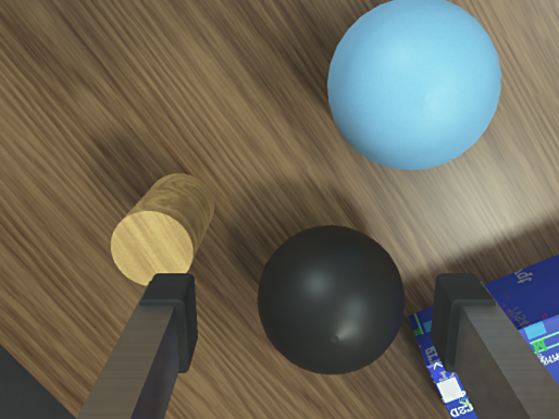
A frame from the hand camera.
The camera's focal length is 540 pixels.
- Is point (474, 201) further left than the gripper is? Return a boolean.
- false
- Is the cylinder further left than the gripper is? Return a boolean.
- true
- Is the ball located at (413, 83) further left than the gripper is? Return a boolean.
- false
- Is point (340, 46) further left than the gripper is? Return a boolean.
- false
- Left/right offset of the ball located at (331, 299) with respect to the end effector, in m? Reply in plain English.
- The lateral shift required before the jaws line up with the ball located at (331, 299) is 0.010 m right.
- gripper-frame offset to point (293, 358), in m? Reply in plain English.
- To bring the fingertips to point (293, 358), the gripper must move 0.005 m left, 0.063 m down and 0.068 m forward.
